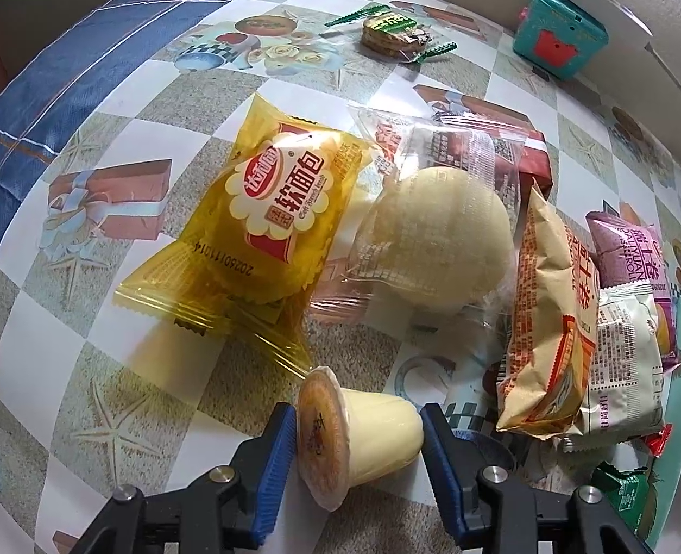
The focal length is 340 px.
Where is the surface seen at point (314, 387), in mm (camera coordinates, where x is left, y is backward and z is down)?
(9, -106, 36)

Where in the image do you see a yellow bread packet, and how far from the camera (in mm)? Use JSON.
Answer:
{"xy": [269, 225], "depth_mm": 104}

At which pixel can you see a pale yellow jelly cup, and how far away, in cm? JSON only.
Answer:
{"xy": [378, 437], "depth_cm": 8.8}

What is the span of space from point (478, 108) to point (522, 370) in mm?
184

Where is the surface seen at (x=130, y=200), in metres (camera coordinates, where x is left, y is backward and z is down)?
(0.109, -0.147, -0.044)

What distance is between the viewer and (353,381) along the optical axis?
128 mm

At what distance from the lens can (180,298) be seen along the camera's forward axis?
0.11m

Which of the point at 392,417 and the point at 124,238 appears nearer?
the point at 392,417

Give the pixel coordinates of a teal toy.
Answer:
(557, 35)

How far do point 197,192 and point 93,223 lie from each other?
62 mm

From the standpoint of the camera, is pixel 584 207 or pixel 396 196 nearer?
pixel 396 196

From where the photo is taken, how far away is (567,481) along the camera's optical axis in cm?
11.8

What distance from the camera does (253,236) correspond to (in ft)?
0.34

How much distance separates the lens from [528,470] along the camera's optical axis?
0.12m

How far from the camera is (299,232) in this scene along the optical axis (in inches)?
4.26

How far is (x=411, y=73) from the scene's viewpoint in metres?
0.20

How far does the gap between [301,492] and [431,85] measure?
0.823ft

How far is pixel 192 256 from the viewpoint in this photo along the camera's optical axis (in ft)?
0.35

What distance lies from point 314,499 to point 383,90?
0.22m

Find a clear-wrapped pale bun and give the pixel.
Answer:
(443, 241)

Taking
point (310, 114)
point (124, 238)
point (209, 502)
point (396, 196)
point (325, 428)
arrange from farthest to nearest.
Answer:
point (310, 114), point (124, 238), point (396, 196), point (325, 428), point (209, 502)

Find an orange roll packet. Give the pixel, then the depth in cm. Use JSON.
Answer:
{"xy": [552, 306], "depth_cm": 10.4}
